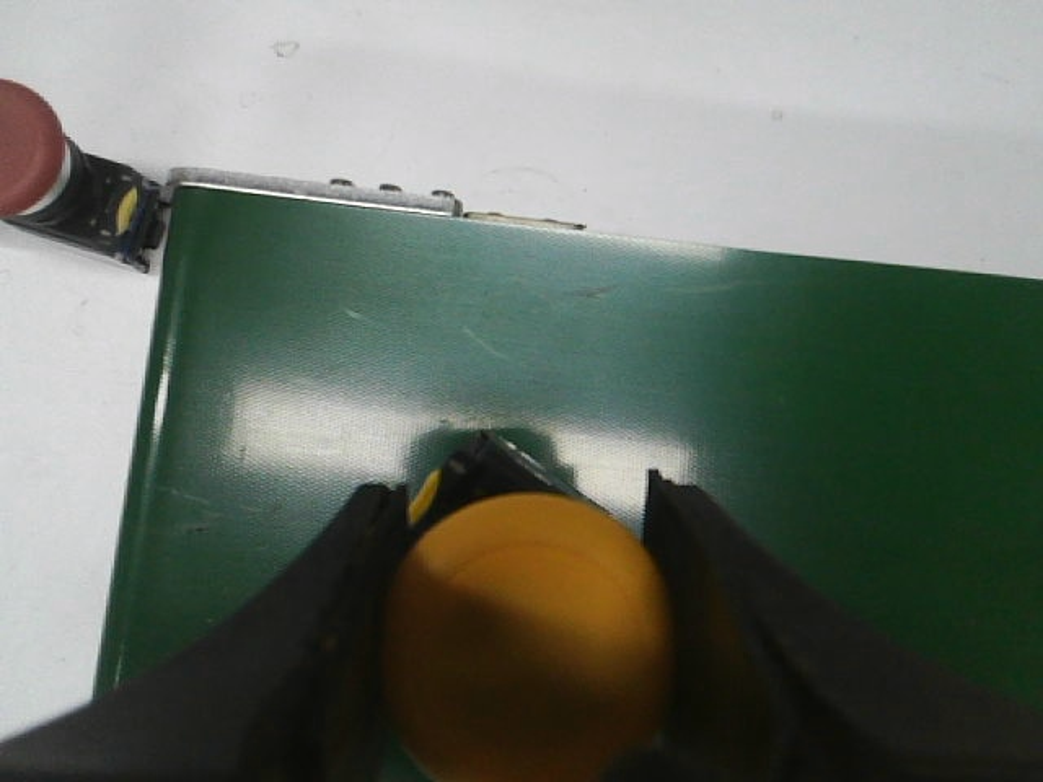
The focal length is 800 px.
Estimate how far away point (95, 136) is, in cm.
28.8
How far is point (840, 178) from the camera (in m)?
0.295
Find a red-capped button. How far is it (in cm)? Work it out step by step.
Position in the image: (30, 129)
Opposite edges: (33, 92), (33, 204)
Apparent span = 204 - 92 = 112 px
Real span: about 2.9 cm
Distance = focal length * real span / apparent span = 800 * 2.9 / 112 = 20.7 cm
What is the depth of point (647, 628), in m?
0.106
